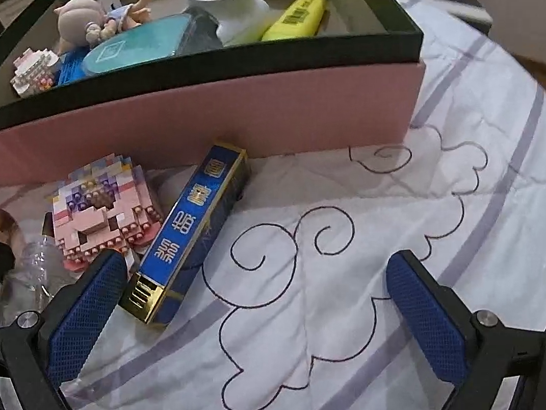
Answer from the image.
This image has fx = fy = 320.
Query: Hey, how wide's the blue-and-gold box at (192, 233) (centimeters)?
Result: 2.1 centimeters
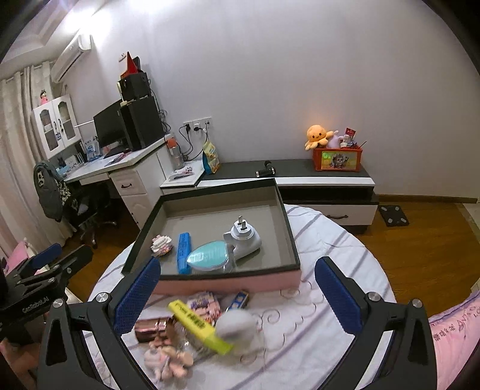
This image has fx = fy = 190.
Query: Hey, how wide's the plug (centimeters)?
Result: 4.9 centimeters
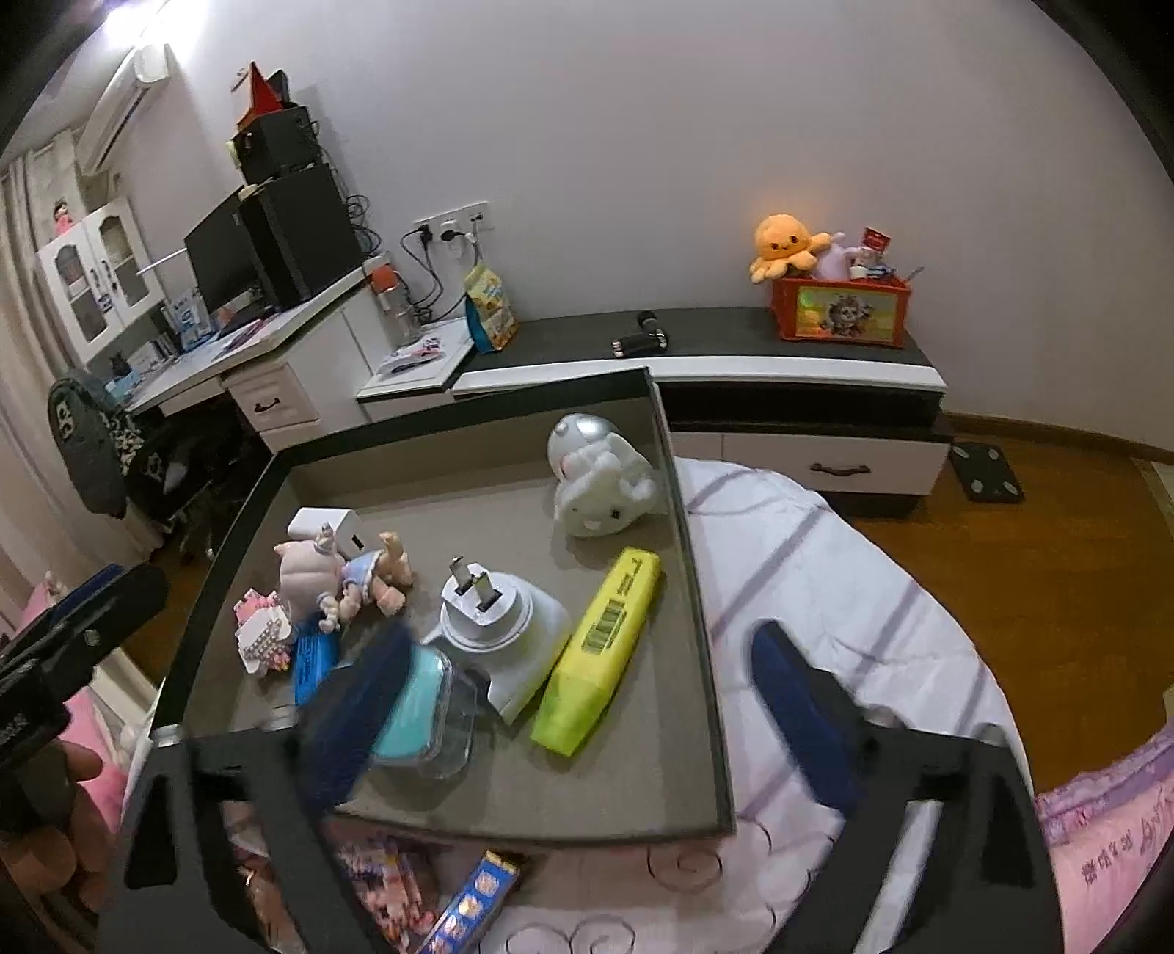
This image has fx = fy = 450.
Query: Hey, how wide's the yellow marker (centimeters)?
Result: 2.7 centimeters
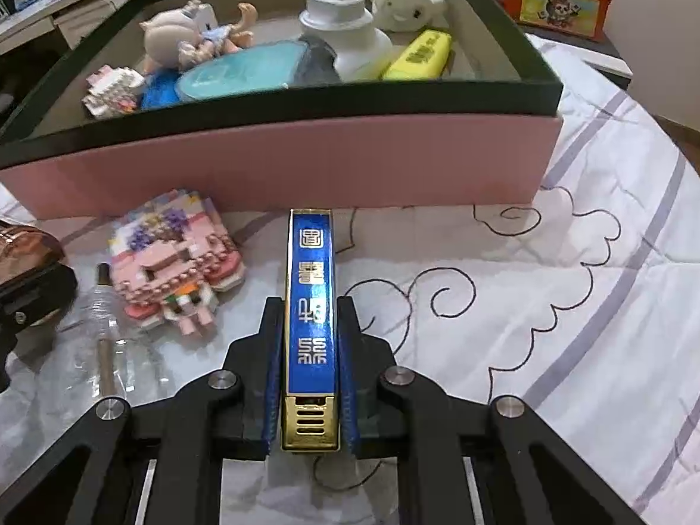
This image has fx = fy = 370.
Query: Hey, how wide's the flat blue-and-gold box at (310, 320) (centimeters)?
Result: 1.4 centimeters
